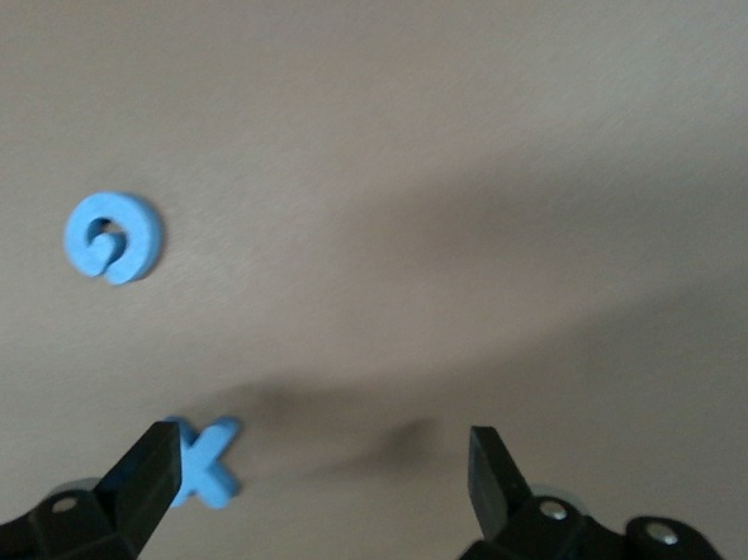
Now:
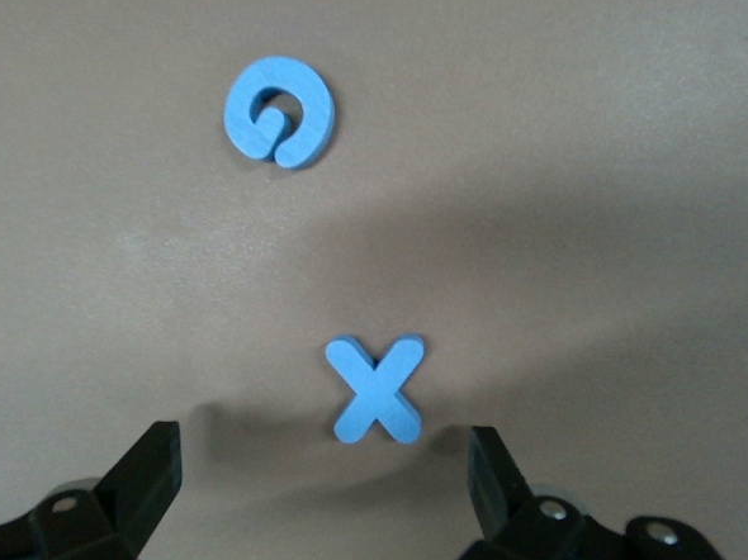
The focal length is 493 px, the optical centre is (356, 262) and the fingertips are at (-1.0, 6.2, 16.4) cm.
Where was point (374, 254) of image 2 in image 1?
[196, 351]
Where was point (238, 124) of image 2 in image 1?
[76, 249]
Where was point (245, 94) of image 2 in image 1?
[80, 224]
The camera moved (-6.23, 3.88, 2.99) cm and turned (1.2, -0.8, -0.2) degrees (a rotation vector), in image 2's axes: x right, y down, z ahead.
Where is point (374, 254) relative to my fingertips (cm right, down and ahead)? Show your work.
Match in image 1: (196, 351)
Lens distortion: small
With the camera's turn undone = (196, 351) rotated by (-1.2, 0.8, 0.2) degrees = (203, 361)
Shift in x = 203 - 374 = -171 px
Pixels from centre = 203 - 356 = -153 px
Depth = (focal length * move right - pixels from centre * move ahead) / shift = (493 * (-6.23) - (-153) * 2.99) / (-171) = (-3071.39 - (-457.47)) / (-171) = -2613.92 / (-171) = 15.3 cm
Right of the camera = (x - centre x) * depth / focal length = (374 - 356) * 15.3 / 493 = 0.6 cm
Down from the camera = (y - centre y) * depth / focal length = (254 - 262) * 15.3 / 493 = -0.2 cm
From the fingertips = (right, down, depth) - fingertips = (0.6, -0.2, 15.3) - (-1.0, 6.2, 16.4) = (1.6, -6.4, -1.1) cm
Would closing now pinch that exact spot? no
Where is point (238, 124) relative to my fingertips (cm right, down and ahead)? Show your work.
Match in image 1: (76, 249)
Lens distortion: small
With the camera's turn undone = (76, 249) rotated by (-1.2, 0.8, 0.2) degrees = (85, 258)
Shift in x = 85 - 238 = -153 px
Pixels from centre = 85 - 356 = -271 px
Depth = (focal length * move right - pixels from centre * move ahead) / shift = (493 * (-6.23) - (-271) * 2.99) / (-153) = (-3071.39 - (-810.29)) / (-153) = -2261.1 / (-153) = 14.8 cm
Right of the camera = (x - centre x) * depth / focal length = (238 - 356) * 14.8 / 493 = -3.5 cm
Down from the camera = (y - centre y) * depth / focal length = (124 - 262) * 14.8 / 493 = -4.1 cm
From the fingertips = (right, down, depth) - fingertips = (-3.5, -4.1, 14.8) - (-1.0, 6.2, 16.4) = (-2.5, -10.3, -1.6) cm
Would closing now pinch that exact spot? no
